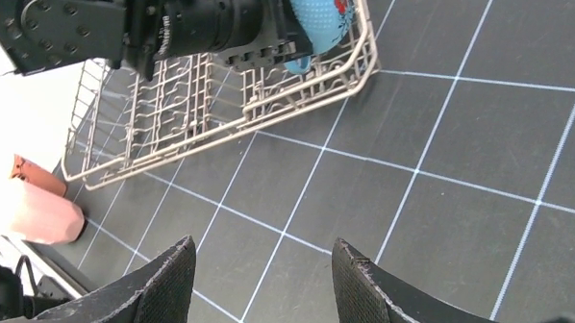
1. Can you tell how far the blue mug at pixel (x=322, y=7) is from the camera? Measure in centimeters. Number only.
37.8
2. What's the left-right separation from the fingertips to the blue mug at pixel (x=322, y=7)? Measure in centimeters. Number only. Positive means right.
+5.5
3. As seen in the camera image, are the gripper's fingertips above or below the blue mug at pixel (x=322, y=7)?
below
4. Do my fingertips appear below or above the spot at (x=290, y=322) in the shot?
above
